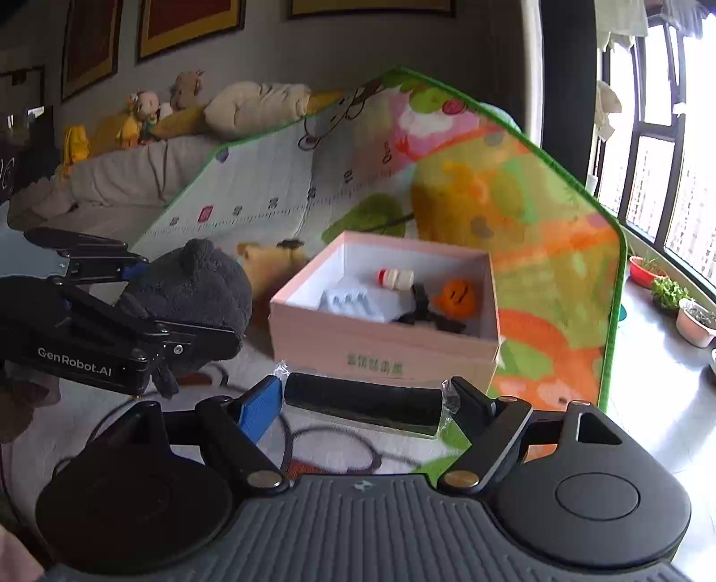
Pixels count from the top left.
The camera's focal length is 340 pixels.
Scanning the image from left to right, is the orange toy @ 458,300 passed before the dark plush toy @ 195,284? no
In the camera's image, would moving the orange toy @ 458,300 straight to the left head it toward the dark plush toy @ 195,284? yes
